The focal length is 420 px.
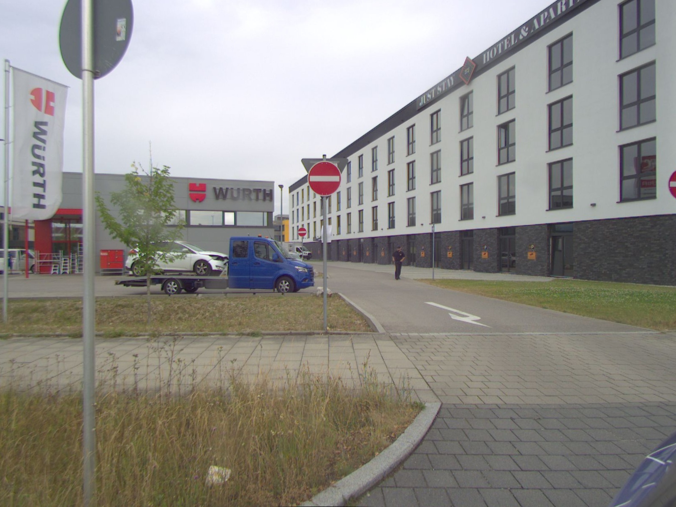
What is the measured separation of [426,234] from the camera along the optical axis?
118 ft

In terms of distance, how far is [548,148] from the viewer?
2373 cm

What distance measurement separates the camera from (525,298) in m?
12.5

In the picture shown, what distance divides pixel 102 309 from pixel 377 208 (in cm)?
3473

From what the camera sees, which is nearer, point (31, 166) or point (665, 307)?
point (665, 307)

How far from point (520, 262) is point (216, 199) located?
68.1ft

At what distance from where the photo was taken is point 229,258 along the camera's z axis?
16.3 metres

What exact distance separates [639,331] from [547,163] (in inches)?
754

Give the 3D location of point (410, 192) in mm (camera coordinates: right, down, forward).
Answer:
(6591, -5437, 38620)

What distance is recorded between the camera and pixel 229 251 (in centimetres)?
1629

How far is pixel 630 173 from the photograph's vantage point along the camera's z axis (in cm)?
1954

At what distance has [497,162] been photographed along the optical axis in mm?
27607

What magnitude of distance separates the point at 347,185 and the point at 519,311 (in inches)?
1807

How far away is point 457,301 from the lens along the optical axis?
12.0 metres

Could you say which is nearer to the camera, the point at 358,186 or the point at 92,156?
the point at 92,156

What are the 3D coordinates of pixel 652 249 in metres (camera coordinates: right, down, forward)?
(13.47, -0.16, 18.49)

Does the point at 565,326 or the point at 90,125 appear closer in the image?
the point at 90,125

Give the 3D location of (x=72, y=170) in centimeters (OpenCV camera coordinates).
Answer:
(-1759, -529, 2708)

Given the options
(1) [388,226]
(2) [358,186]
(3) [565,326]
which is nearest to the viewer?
(3) [565,326]

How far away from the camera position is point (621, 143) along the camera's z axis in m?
19.8

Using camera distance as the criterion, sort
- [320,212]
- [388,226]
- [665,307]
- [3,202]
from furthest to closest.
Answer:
1. [320,212]
2. [388,226]
3. [3,202]
4. [665,307]

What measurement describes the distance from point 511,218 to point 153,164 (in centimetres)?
2185

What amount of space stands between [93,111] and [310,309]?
26.8 feet
